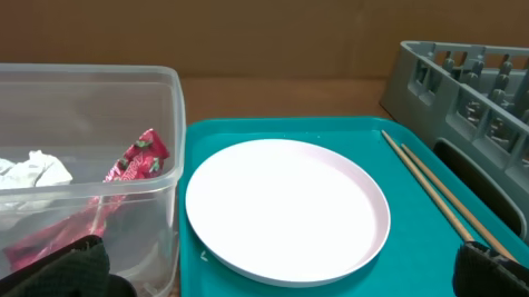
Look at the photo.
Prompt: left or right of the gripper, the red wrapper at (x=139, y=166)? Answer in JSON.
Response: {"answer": "left"}

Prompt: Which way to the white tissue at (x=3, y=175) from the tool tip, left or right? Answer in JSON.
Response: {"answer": "left"}

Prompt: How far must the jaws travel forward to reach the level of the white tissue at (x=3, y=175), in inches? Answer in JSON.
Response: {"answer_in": 7}

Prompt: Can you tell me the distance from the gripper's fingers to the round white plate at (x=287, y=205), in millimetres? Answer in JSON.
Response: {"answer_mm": 255}

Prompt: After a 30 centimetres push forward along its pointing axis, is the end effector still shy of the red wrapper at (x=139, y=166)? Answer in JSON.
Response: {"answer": false}

